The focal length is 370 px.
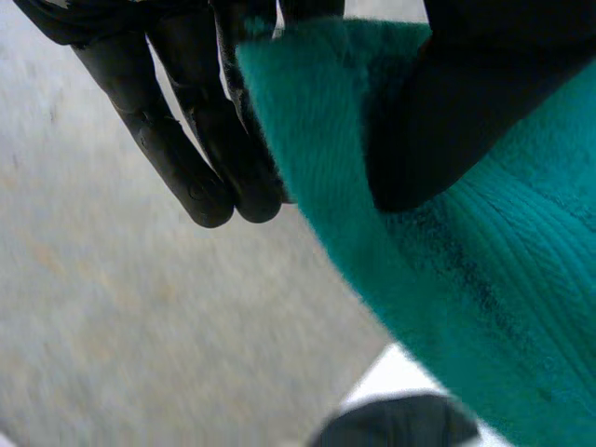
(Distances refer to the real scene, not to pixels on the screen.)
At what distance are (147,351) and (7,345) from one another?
0.724ft

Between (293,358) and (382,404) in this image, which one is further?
(293,358)

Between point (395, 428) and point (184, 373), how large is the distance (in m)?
0.39

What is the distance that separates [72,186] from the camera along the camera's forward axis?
64.4cm

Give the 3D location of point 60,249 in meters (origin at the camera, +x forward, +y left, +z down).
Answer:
(0.631, 0.415, 0.039)

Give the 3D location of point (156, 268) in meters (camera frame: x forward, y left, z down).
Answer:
(0.667, 0.259, 0.077)

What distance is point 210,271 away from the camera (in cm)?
69.1

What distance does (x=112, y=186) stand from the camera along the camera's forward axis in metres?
0.66

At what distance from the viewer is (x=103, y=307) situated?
25.18 inches

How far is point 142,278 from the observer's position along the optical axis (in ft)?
2.16

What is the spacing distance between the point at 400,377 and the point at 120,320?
1.659 ft

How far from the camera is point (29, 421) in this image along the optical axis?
0.60 metres

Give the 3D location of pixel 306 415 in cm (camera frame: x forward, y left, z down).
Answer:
(71.3, -1.6, 37.2)

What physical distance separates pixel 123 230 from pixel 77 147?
0.554 feet

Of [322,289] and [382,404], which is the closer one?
[382,404]

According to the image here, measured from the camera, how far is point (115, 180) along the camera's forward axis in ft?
2.17

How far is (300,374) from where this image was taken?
0.72m

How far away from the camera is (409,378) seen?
0.62 m

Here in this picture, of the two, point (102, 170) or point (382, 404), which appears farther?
point (102, 170)

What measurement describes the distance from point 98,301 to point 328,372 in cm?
45.2

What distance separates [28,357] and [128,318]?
167 mm
